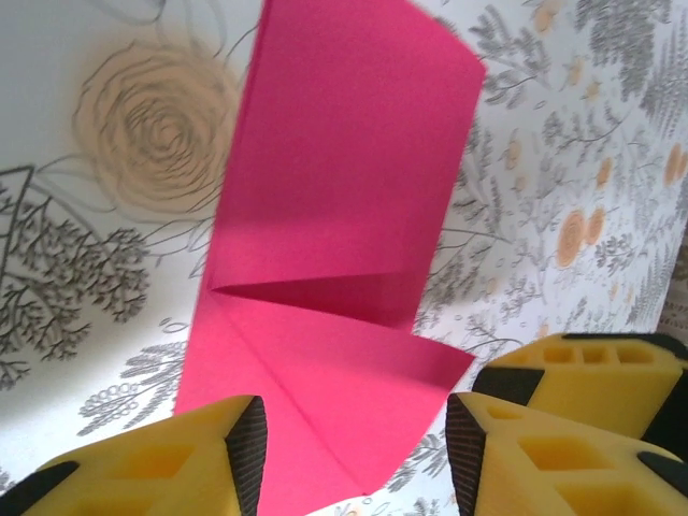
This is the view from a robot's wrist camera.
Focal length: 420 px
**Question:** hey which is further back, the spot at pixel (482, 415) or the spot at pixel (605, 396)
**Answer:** the spot at pixel (605, 396)

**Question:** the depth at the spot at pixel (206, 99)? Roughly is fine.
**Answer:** 103 mm

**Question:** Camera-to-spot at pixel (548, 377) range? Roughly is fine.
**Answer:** 145 mm

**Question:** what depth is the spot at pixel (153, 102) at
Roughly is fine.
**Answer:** 95 mm

